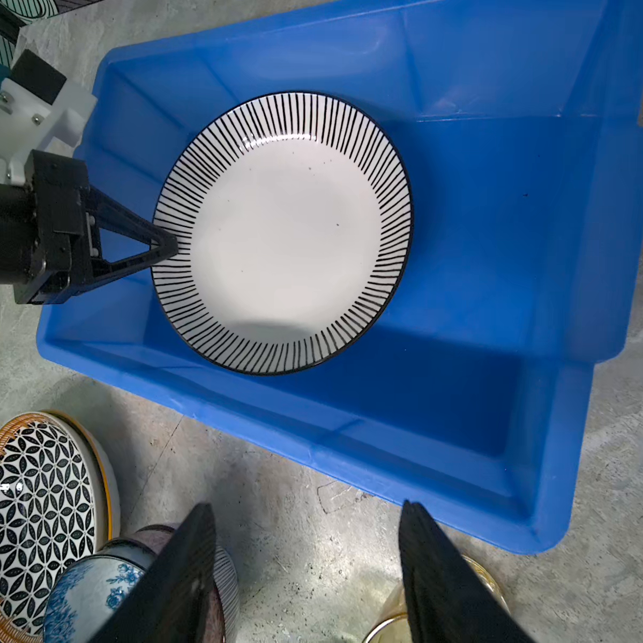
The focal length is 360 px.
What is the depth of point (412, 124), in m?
0.277
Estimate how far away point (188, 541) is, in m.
0.073
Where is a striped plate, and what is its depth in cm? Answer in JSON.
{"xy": [283, 233], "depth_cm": 30.1}
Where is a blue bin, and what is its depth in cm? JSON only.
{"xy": [500, 501], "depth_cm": 15.8}
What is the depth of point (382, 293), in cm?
24.8
